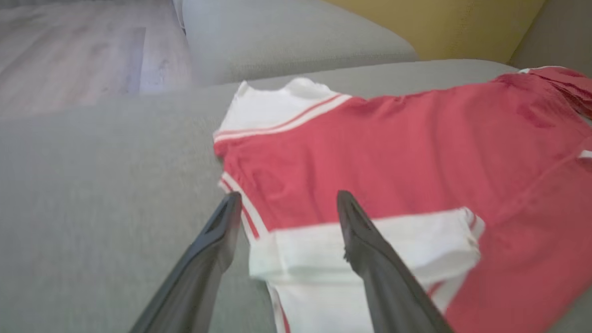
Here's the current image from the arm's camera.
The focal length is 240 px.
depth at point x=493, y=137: 9.9 inches.
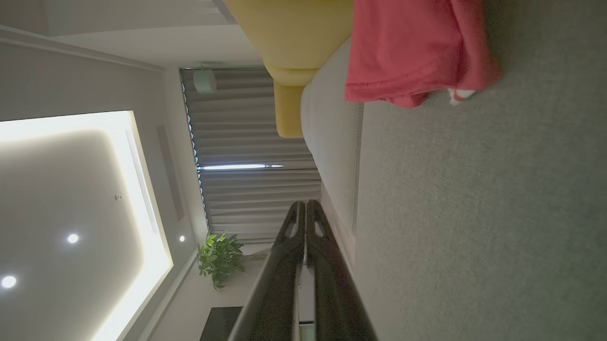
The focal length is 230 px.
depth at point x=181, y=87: 131.4 inches.
